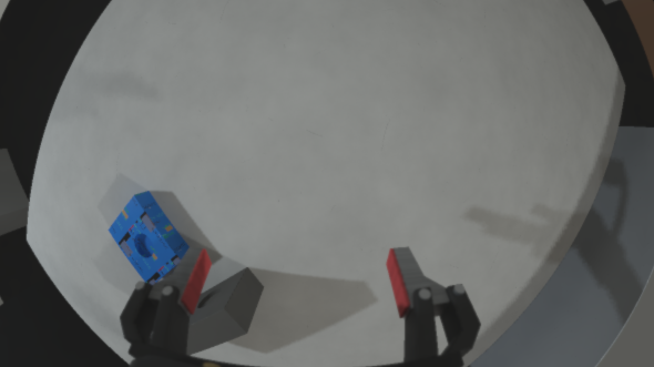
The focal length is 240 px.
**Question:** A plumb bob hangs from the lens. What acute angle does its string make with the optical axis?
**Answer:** Roughly 8 deg.

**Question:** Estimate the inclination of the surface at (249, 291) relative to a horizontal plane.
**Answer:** Roughly 90 deg.

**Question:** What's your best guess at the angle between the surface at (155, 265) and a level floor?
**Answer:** Roughly 0 deg.

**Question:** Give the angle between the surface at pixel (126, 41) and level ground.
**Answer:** Roughly 0 deg.

